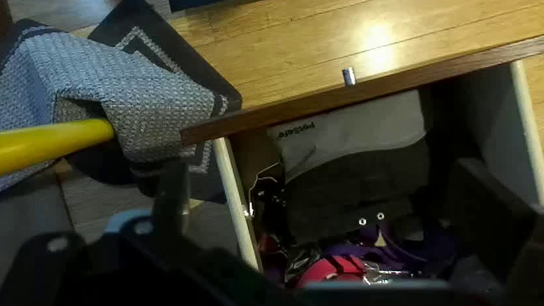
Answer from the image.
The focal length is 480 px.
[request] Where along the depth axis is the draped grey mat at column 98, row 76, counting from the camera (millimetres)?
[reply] 1146 millimetres
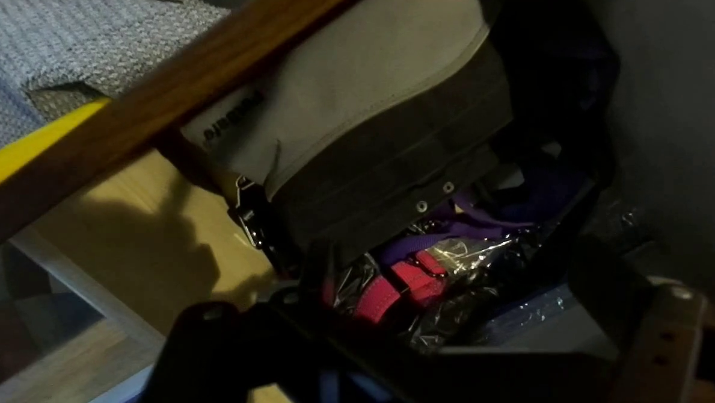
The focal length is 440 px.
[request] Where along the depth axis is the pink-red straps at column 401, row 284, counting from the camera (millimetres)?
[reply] 338 millimetres
